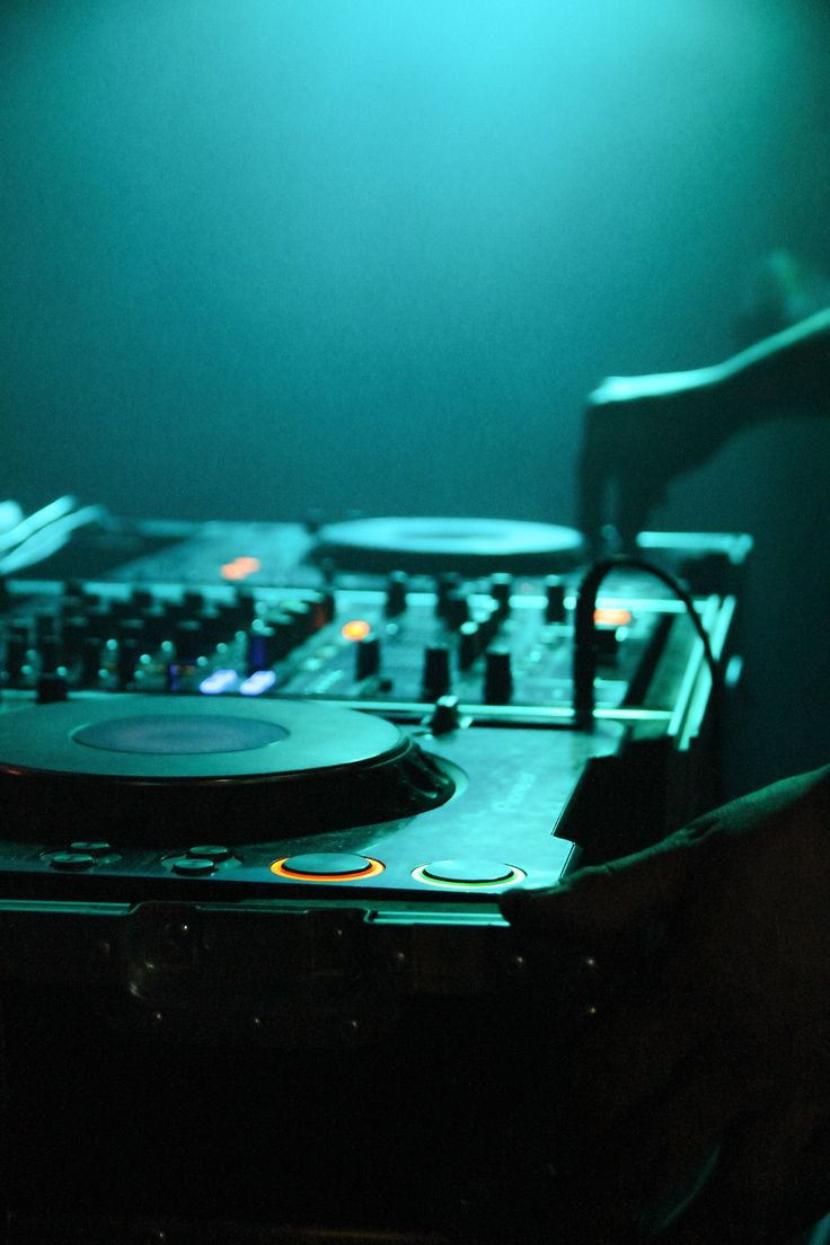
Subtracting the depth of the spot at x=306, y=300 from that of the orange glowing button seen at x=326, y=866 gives -0.94 metres.
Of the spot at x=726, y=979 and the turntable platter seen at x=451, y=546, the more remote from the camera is the turntable platter seen at x=451, y=546.
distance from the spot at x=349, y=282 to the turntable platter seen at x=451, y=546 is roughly 0.37 metres
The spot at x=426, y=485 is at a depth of 1.72 metres.
